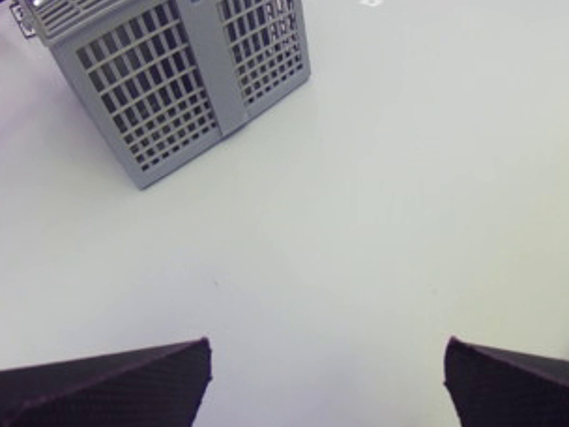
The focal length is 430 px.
Determine whether the surface at (253, 362) is located at a distance greater than 3 inches from the camera. True or false?
Answer:
True
Find the depth of the surface at (506, 279). Reply in plain English.
Answer:
I'd say 7.3 inches.
what is distance of the surface at (242, 188) to the camera
Reply in plain English.
Answer:
Approximately 9.7 inches.
Which is closer to where the photo was taken from, the surface at (197, 311) or the surface at (358, 401)? Reply in plain English.
Answer:
Closer: the surface at (358, 401)
If I drew a straight line from the surface at (242, 188) to the surface at (506, 279), how long would it be? Reply in plain English.
Answer:
I'd say 6.0 inches.
I need to know which is nearer the camera, the surface at (14, 60) or the surface at (221, 178). Reply in plain English.
Answer:
The surface at (221, 178) is closest.
Calculate the distance from the surface at (358, 401) to the surface at (221, 178). Reply in plain English.
Answer:
Straight line: 5.9 inches.
